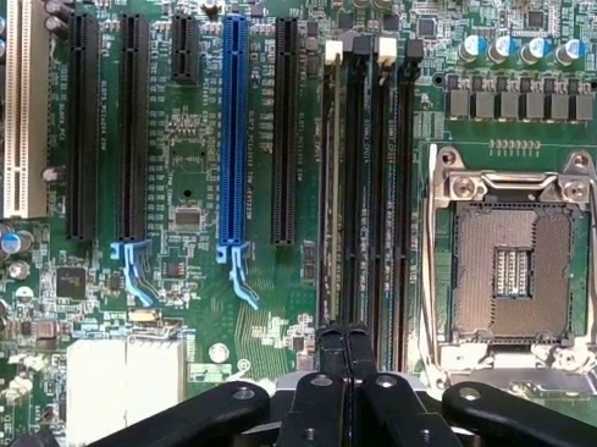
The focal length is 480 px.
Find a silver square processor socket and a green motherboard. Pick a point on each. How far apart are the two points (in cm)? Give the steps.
Silver square processor socket: at (517, 265), depth ≈ 19.9 cm
Green motherboard: at (195, 94), depth ≈ 19.7 cm
Offset in the image plane ≈ 15.0 cm
Depth offset = 19.9 - 19.7 = 0.2 cm
Straight-line distance = √(offset in the image plane² + depth offset²) = √(15.0² + 0.2²) = 15.0 cm
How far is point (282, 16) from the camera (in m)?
0.20
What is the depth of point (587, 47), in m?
0.20
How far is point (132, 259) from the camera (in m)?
0.18
